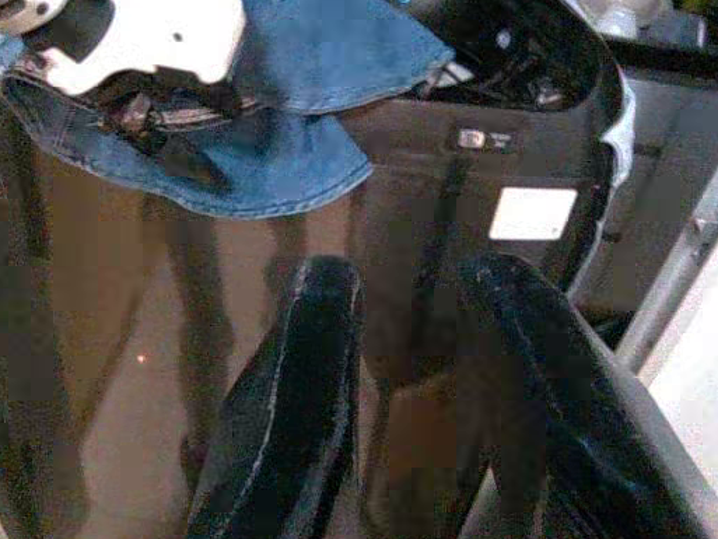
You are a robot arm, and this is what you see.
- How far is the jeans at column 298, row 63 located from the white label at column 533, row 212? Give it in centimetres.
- 20.7 centimetres
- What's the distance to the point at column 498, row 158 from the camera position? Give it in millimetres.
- 399 millimetres
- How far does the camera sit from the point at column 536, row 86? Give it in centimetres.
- 45.0 centimetres
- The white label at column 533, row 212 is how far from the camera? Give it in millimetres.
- 429 millimetres
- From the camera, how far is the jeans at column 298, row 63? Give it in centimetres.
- 36.8 centimetres
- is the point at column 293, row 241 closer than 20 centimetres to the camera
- No
